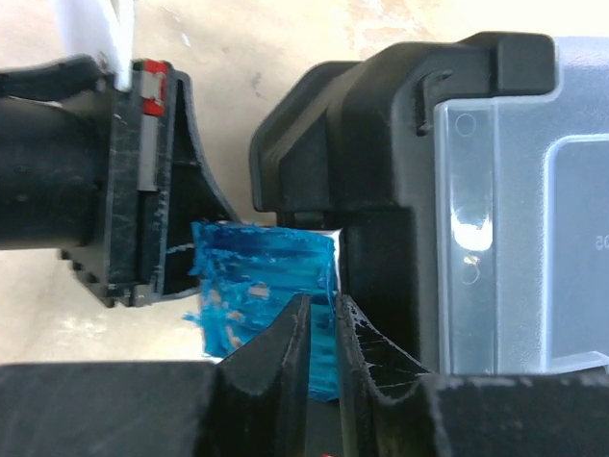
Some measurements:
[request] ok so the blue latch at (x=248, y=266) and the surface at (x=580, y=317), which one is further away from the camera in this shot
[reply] The blue latch at (x=248, y=266) is further.
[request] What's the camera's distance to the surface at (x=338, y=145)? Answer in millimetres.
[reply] The surface at (x=338, y=145) sits about 137 millimetres away.
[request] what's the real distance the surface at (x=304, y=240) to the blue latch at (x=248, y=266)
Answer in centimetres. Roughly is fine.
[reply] Around 3 centimetres, point to point.
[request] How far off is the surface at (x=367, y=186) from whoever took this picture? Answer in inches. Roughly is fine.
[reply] I'd say 5 inches.
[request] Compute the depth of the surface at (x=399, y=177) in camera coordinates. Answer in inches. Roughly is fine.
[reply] 5 inches.
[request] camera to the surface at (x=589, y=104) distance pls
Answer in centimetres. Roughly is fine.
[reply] That's 12 centimetres.
